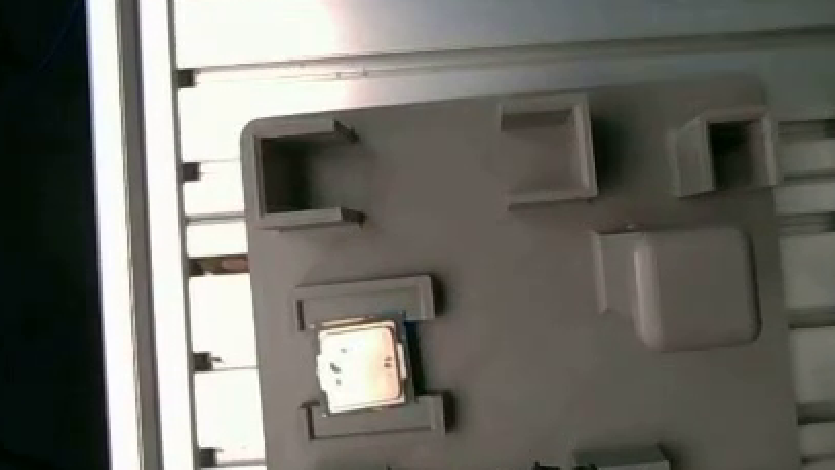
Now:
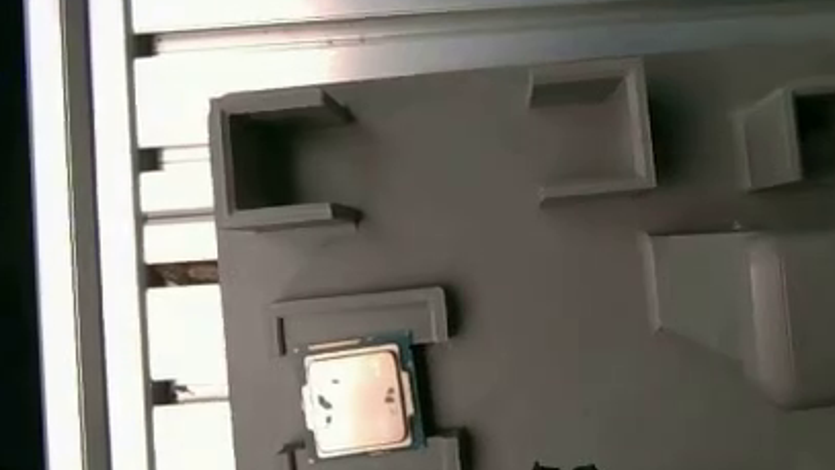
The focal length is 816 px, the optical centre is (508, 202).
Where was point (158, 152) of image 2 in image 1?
[198, 166]
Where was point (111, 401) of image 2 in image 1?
[160, 372]
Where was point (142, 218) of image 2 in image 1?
[185, 220]
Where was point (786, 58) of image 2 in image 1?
[712, 89]
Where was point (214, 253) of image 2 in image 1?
[244, 248]
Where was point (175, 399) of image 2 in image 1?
[211, 367]
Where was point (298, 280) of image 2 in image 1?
[314, 270]
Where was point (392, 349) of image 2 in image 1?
[390, 325]
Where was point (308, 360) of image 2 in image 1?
[322, 334]
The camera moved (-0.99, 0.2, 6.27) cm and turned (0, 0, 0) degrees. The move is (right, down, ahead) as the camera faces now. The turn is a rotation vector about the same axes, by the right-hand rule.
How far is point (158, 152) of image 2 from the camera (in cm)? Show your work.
In image 1: (198, 166)
Lens distortion: small
With the camera's turn undone = (198, 166) rotated by (0, 0, 0) degrees = (198, 166)
Shift in x = 198 − 158 = 40 px
Pixels from centre = 198 − 508 = -310 px
Depth = (focal length × move right − pixels from centre × move ahead) ÷ shift = (816 × (-0.99) − (-310) × 6.27) ÷ 40 = (-807.84 − (-1943.7)) ÷ 40 = 1135.86 ÷ 40 = 28.4 cm
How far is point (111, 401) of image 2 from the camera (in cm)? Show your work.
In image 1: (160, 372)
Lens distortion: small
With the camera's turn undone = (160, 372) rotated by (0, 0, 0) degrees = (160, 372)
Shift in x = 160 − 111 = 49 px
Pixels from centre = 160 − 508 = -348 px
Depth = (focal length × move right − pixels from centre × move ahead) ÷ shift = (816 × (-0.99) − (-348) × 6.27) ÷ 49 = (-807.84 − (-2181.96)) ÷ 49 = 1374.12 ÷ 49 = 28.0 cm
